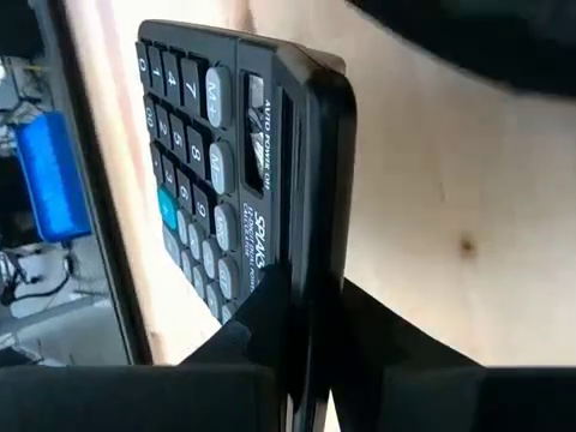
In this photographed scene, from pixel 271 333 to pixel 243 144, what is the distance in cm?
5.8

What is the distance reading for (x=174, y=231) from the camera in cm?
17.7

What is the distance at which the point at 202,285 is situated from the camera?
5.94 inches

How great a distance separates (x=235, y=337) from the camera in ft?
0.217

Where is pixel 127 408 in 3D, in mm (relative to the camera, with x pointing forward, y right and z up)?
(34, -15, -18)

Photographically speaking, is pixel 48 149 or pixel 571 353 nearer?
pixel 571 353

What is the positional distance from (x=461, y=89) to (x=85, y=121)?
1.145ft

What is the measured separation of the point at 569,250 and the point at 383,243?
85 millimetres

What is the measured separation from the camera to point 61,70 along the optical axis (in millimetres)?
377

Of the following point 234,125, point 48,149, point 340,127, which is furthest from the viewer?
point 48,149

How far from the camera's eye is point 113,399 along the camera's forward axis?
0.034 m

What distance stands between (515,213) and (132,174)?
31.9 centimetres

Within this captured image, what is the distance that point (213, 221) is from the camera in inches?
5.35

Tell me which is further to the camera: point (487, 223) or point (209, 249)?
point (487, 223)

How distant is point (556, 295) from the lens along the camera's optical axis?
17.6 centimetres

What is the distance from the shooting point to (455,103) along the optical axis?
18.7 centimetres

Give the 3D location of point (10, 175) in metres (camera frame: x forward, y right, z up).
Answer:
(1.988, -1.478, 0.214)
